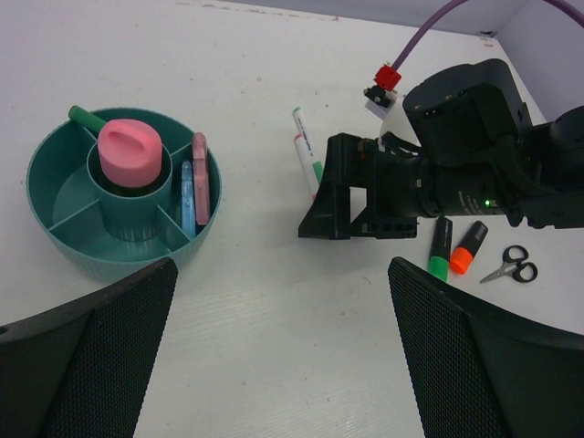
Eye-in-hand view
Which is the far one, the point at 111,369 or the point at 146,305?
The point at 146,305
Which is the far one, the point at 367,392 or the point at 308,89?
The point at 308,89
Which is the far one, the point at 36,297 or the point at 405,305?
The point at 36,297
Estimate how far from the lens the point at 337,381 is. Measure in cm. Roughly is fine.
38 centimeters
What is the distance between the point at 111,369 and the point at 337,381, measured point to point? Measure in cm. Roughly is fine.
32 centimeters
